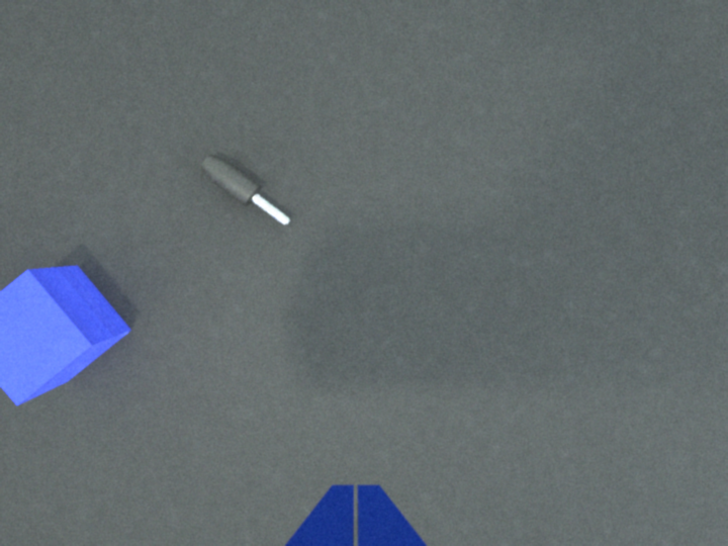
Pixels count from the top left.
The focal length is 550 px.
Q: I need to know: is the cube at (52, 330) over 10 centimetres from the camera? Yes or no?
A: Yes.
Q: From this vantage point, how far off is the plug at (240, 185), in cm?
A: Around 22.3 centimetres.
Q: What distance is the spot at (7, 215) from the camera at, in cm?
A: Around 23.3 centimetres.
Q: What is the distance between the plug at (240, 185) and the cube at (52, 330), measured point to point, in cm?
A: Around 8.8 centimetres.
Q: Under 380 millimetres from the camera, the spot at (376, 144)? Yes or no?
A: Yes.
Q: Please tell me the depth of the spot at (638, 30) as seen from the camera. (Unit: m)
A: Around 0.233 metres.
